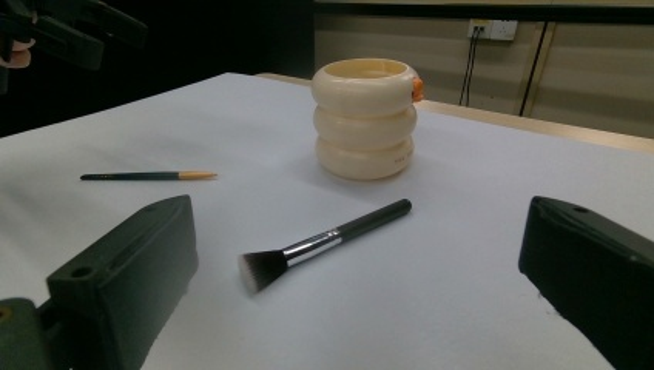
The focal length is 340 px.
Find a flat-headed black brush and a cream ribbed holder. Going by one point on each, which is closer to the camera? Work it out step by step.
Flat-headed black brush: pixel (264, 265), depth ≈ 22.1 cm
Cream ribbed holder: pixel (366, 90), depth ≈ 27.9 cm
Compare the depths: 22.1 < 27.9
Closer to the camera: flat-headed black brush
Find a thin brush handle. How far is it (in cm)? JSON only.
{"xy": [298, 252], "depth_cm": 23.6}
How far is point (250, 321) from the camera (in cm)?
20.2
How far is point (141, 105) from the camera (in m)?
0.561
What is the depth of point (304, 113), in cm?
49.7
